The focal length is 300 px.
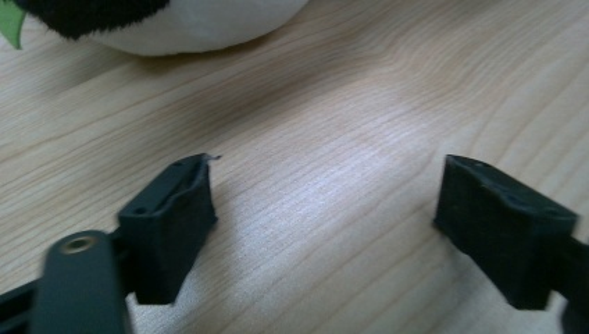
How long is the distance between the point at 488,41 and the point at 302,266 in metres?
0.134

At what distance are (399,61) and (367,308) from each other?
3.99 inches

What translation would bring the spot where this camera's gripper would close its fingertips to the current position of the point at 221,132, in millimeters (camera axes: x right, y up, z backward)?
(-38, 20, -3)

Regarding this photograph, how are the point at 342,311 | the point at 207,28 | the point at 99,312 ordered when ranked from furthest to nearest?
the point at 207,28 → the point at 342,311 → the point at 99,312

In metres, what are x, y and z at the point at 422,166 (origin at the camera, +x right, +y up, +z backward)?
(0.048, 0.000, -0.110)

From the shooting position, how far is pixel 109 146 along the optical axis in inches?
4.40

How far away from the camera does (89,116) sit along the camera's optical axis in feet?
0.386

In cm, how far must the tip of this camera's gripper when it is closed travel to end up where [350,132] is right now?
2.3

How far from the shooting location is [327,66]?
131mm

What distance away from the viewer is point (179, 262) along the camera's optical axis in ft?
0.230

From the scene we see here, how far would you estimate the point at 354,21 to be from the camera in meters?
0.143

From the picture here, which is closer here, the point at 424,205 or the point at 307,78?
the point at 424,205

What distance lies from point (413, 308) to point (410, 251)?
0.017 meters

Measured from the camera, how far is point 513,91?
12.6 cm

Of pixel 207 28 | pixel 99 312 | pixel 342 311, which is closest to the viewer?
pixel 99 312

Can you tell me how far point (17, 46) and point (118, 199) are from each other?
71 millimetres

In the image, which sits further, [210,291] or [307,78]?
[307,78]

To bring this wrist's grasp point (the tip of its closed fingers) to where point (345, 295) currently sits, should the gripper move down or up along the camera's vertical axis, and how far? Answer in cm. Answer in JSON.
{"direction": "down", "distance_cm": 3.3}

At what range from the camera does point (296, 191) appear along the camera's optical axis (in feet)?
0.346

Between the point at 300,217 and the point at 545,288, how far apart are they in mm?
64

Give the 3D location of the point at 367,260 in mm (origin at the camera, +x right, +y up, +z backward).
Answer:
(24, -30, -96)

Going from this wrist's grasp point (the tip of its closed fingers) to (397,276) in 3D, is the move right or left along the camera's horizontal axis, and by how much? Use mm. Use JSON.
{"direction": "right", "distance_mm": 22}

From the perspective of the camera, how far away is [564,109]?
0.122 meters

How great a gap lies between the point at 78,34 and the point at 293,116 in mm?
71

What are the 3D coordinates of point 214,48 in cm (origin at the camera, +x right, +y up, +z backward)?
(-3.3, 4.9, -12.5)

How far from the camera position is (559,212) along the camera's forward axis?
0.195ft

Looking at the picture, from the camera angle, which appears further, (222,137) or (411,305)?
(222,137)
